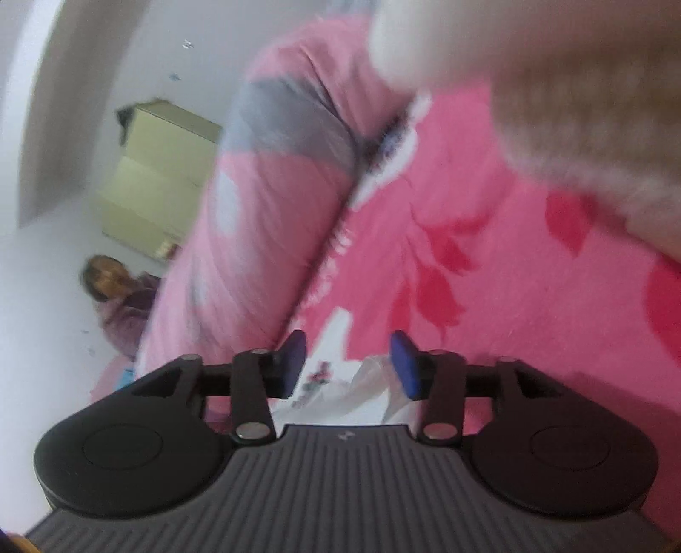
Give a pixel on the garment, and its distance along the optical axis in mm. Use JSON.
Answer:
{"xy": [248, 255], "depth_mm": 467}

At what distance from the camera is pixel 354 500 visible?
0.038 meters

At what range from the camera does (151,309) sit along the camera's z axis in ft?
2.976

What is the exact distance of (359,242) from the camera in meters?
0.409

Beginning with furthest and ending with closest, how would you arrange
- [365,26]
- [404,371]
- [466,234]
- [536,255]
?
[365,26]
[466,234]
[536,255]
[404,371]

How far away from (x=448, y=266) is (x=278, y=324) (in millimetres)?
357

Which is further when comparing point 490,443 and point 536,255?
point 536,255

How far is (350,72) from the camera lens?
430mm

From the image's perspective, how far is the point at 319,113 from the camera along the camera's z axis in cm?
44.9

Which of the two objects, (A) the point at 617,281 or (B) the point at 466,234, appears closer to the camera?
(A) the point at 617,281

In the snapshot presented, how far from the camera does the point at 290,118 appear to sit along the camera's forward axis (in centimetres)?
44.0

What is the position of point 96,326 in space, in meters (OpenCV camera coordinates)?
(-1.498, 0.356, 1.441)

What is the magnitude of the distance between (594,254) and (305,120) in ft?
1.403

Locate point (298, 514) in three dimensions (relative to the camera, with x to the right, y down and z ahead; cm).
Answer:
(-0.7, 3.5, 3.5)

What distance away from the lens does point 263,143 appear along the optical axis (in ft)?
1.443

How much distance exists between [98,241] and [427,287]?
2.571m

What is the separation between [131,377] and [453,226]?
102.9 centimetres

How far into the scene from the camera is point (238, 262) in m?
0.471
